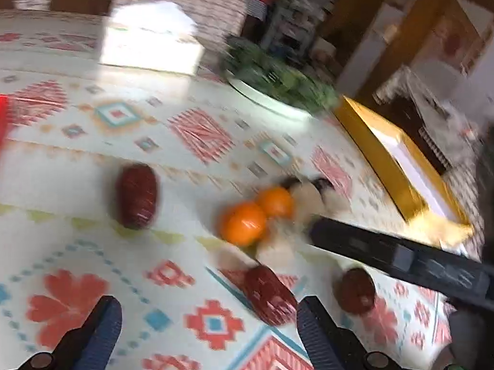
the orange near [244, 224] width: 1.3 inches.
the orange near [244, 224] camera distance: 7.9 inches.
